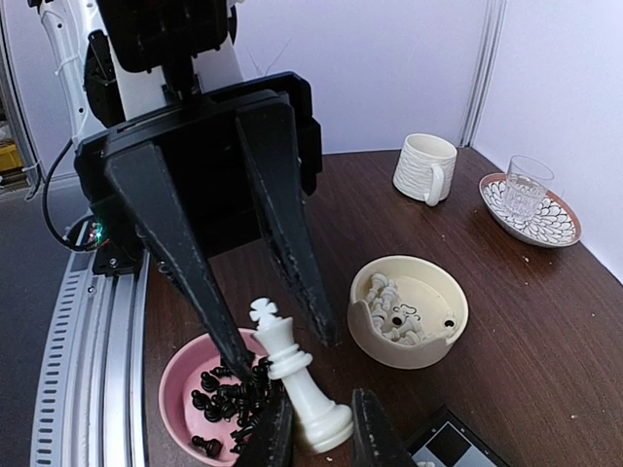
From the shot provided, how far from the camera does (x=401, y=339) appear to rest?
0.31 m

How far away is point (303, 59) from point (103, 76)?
0.46 meters

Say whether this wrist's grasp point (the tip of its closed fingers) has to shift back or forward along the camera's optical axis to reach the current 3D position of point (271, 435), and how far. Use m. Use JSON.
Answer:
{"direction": "back", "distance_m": 0.025}

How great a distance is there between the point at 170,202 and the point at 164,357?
270 mm

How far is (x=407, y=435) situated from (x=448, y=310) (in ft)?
0.49

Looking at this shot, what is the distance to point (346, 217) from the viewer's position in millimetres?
487

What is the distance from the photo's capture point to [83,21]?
180 millimetres

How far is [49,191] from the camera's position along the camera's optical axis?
499mm

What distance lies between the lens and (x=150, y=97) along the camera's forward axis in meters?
0.12

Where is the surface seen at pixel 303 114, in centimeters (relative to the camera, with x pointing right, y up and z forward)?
(-0.6, 5.0, 13.6)

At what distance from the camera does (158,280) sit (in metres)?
0.37

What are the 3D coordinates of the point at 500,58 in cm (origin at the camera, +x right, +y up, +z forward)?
(43.0, 40.1, 61.5)

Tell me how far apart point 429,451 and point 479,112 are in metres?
0.77

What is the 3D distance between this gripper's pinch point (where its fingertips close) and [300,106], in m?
0.12

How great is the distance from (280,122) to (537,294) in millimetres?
439

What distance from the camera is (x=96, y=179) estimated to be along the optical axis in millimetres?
108

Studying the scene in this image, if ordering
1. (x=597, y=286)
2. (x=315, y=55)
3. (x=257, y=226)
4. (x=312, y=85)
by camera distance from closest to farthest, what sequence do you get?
(x=257, y=226) < (x=597, y=286) < (x=315, y=55) < (x=312, y=85)

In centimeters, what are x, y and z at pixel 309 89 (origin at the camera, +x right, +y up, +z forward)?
(-0.3, 5.9, 12.9)

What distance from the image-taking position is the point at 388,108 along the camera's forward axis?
68.2cm

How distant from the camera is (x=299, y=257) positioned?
0.09 metres

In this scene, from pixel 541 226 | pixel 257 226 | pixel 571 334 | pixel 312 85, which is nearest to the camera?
pixel 257 226

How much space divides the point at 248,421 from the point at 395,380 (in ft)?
0.47

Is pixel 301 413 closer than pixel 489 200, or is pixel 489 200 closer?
pixel 301 413

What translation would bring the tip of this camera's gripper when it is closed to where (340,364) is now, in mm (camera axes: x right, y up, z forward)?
(22, -76, 213)

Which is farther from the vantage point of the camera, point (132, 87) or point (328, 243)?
point (328, 243)

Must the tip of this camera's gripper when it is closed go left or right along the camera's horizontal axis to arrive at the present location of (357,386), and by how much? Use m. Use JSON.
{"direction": "right", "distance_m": 0.037}
